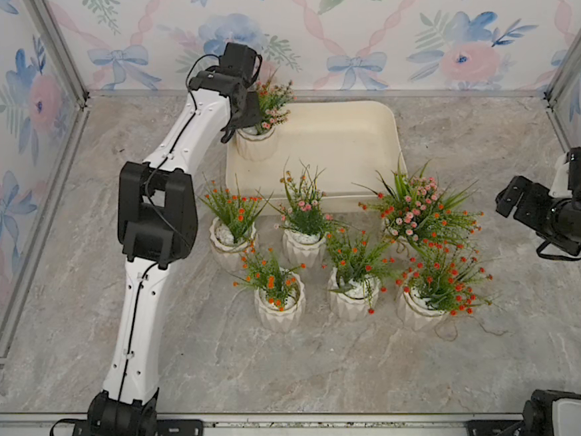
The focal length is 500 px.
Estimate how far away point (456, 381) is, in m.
0.823
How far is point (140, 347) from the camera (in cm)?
65.6
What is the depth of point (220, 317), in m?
0.889
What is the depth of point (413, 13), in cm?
109.5
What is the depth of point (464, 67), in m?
1.212
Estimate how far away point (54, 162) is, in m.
1.165
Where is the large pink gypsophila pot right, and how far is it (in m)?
(414, 210), 0.851 m
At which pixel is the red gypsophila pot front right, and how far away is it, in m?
(442, 279), 0.775 m
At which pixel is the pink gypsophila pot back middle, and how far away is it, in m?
(303, 219), 0.884 m
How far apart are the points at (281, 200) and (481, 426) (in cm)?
48.2
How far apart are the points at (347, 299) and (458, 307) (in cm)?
17.8
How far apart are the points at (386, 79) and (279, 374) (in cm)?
73.5
